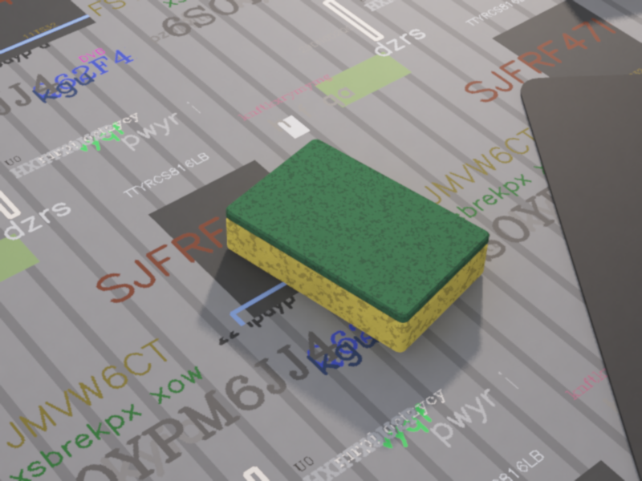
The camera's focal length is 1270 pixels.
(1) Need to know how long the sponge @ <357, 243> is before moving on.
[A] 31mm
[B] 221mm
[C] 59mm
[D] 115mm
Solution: [D]
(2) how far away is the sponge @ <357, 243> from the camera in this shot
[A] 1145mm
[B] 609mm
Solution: [B]
